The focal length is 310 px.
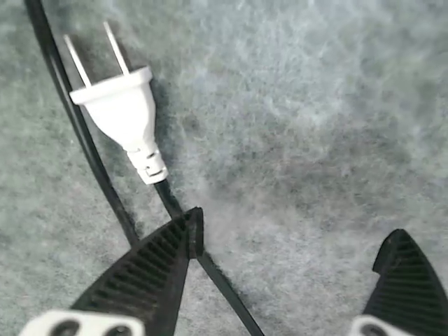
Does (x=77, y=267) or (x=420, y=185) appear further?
(x=77, y=267)

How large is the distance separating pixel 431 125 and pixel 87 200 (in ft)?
0.42

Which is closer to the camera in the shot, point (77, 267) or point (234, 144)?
point (234, 144)

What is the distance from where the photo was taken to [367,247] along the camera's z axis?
0.439 ft

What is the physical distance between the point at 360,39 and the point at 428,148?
4.7 cm

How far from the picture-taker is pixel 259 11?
0.09 m

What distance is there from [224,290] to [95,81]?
103mm

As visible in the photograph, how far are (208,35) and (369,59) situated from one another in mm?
50

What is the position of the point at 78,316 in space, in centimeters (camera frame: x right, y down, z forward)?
(-3.5, 3.4, 7.2)

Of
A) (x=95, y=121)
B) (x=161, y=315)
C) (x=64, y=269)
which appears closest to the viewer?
(x=161, y=315)

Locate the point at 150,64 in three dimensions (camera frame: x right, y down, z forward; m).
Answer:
(-0.025, -0.033, 0.100)

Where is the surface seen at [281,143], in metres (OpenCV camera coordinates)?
(0.018, -0.009, 0.112)

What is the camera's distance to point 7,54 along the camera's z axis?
0.10 metres

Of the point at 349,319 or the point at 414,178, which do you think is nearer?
the point at 414,178

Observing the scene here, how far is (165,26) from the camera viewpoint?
9.5 centimetres

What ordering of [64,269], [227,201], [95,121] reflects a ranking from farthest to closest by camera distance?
[64,269] → [227,201] → [95,121]

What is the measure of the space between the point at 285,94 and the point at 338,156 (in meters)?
0.03

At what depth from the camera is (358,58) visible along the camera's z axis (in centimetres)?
9.8

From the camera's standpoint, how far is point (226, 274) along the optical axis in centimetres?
14.4

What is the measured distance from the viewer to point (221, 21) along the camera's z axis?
94 mm

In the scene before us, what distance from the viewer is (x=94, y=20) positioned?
0.311 feet

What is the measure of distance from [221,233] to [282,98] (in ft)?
0.20

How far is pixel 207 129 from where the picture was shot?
0.11 m
